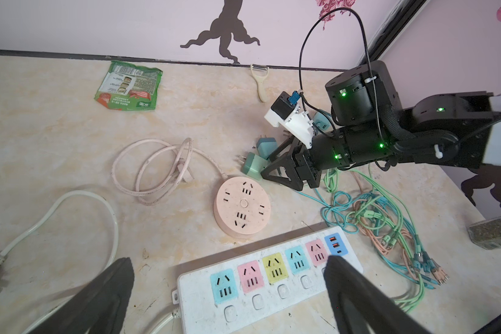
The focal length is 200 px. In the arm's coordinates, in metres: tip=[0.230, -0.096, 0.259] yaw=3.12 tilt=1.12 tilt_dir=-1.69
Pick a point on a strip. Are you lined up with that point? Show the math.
Strip: pixel (200, 321)
Spot straight below the gripper: (192, 302)
Gap right in the image ~ 0.012 m
Gap up in the image ~ -0.019 m
Image right, in the arm's axes = (cos(yaw), sin(yaw)) = (cos(3.12), sin(3.12)) = (-1.000, 0.022)
Image up, in the arm's axes = (-sin(yaw), cos(yaw)) = (-0.022, -1.000)
Move = gap right * image right + gap up * image up = 0.012 * (-1.000, 0.022) + (-0.019) * (-0.022, -1.000) = (-0.012, 0.019) m
Target = tip + move = (0.230, -0.096) + (-0.012, 0.019) = (0.218, -0.077) m
Distance to move = sqrt((-0.012)**2 + 0.019**2) = 0.022 m
Lined up (within 0.02 m)? 0.022 >= 0.02, so no
